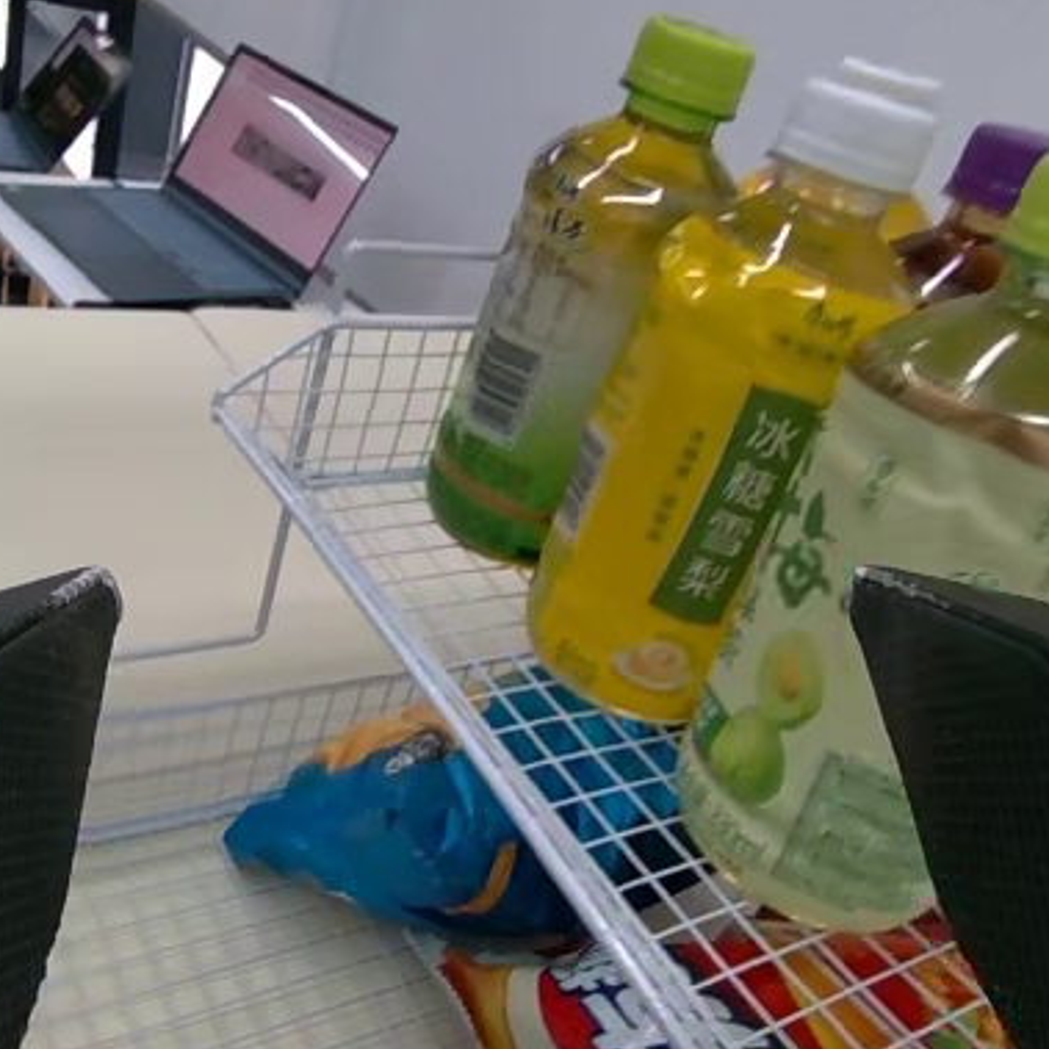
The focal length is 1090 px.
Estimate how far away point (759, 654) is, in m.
0.22
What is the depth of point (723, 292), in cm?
22.3
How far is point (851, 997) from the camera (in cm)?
26.4
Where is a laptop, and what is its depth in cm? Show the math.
Position in the image: (275, 167)
Edge pixels: (90, 278), (372, 114)
Apparent size = √((372 - 90)² + (278 - 114)²) = 326 px
True size ≈ 35.7 cm
Distance = focal length · true size / apparent size = 1090 · 35.7 / 326 = 119.4 cm
